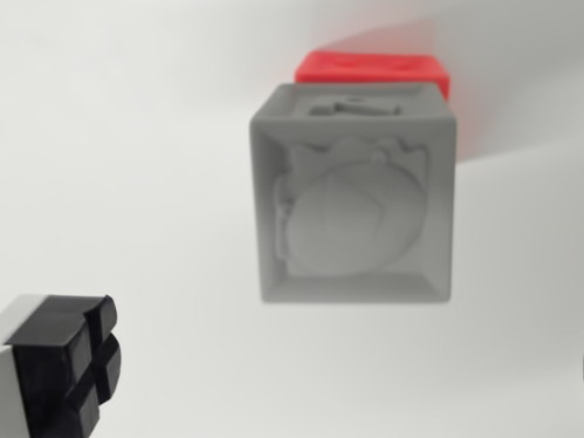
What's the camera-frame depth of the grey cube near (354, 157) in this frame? ~161 mm
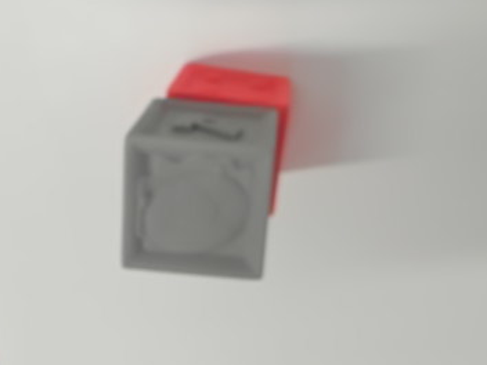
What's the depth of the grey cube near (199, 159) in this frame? ~258 mm
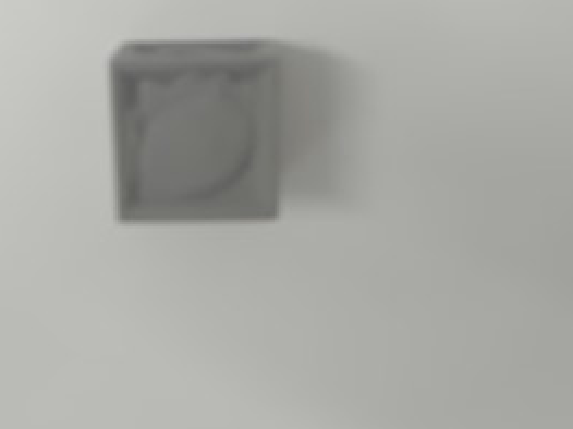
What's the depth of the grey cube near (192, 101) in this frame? ~354 mm
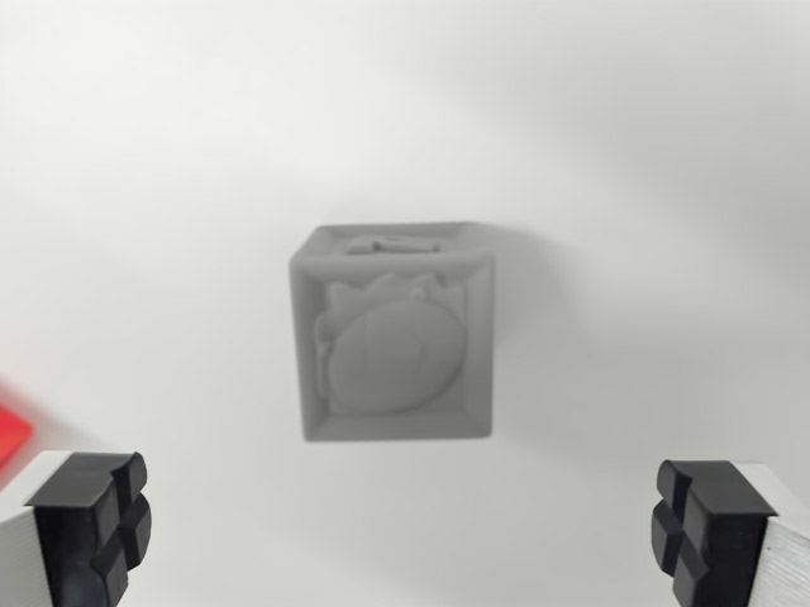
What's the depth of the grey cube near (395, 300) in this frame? ~172 mm
